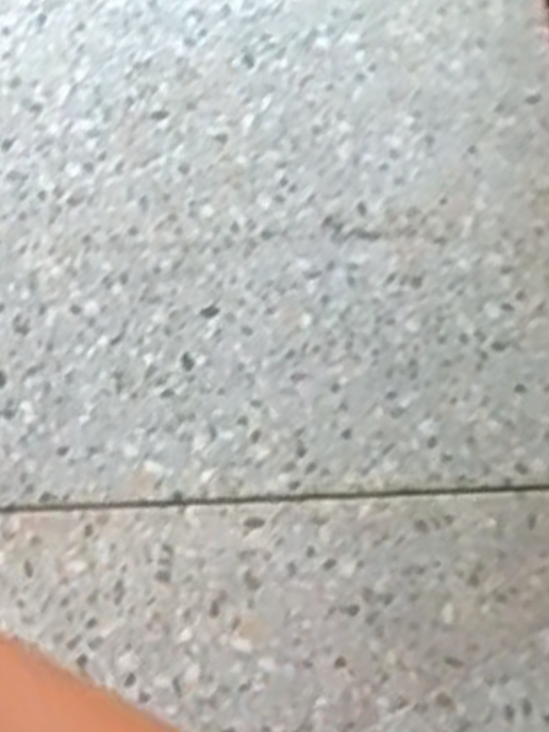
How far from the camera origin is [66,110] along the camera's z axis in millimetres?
673

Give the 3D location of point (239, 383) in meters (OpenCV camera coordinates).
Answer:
(-0.018, 0.008, 0.620)

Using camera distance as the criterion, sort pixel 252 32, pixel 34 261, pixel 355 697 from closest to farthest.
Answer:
pixel 355 697 → pixel 34 261 → pixel 252 32

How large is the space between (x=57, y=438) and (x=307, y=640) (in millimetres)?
153

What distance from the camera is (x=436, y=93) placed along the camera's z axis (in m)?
0.697

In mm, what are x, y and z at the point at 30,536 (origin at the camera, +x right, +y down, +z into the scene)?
(-116, 81, 582)

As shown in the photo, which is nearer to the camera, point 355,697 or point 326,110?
point 355,697

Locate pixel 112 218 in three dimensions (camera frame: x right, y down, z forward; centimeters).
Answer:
(-8.7, -7.9, 64.9)

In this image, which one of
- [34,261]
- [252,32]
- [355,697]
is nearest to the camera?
[355,697]

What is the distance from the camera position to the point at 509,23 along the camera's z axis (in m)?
0.718

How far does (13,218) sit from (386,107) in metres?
0.220

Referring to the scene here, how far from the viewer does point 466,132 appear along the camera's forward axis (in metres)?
0.687

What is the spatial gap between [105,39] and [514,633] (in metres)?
0.390

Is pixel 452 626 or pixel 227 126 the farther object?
pixel 227 126

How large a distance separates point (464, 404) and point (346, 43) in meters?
0.228

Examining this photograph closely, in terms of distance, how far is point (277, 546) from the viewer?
1.930 feet

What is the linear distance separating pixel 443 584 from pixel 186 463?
0.436 ft

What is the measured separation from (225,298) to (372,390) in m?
0.089

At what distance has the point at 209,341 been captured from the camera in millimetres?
626

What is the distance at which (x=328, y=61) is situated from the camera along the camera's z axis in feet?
2.299

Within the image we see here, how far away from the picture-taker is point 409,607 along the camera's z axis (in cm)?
58.3

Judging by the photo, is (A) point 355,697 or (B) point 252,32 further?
(B) point 252,32

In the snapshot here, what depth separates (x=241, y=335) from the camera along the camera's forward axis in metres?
0.630
